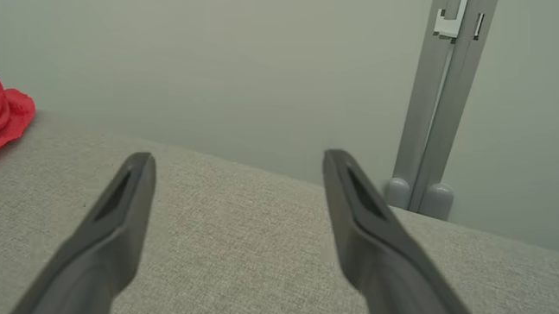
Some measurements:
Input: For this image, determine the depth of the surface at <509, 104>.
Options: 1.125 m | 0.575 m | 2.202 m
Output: 0.575 m
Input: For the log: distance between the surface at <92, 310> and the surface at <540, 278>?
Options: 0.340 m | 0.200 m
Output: 0.340 m
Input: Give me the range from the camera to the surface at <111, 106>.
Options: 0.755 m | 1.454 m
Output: 0.755 m
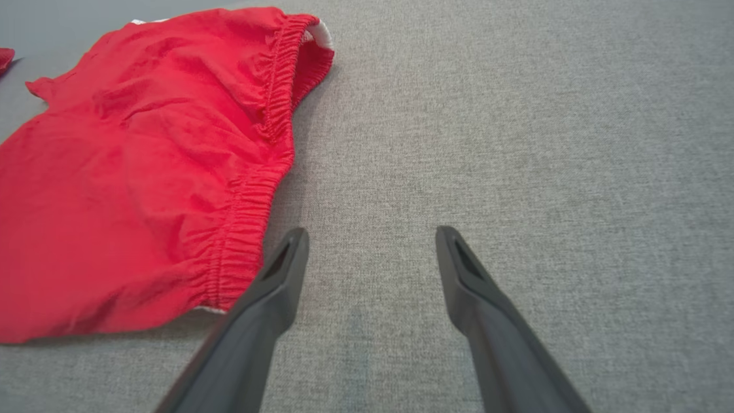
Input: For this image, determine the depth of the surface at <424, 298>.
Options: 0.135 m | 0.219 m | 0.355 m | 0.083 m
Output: 0.135 m
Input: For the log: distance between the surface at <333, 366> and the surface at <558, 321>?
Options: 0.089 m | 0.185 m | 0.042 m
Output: 0.089 m
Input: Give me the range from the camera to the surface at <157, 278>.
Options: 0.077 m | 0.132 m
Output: 0.132 m
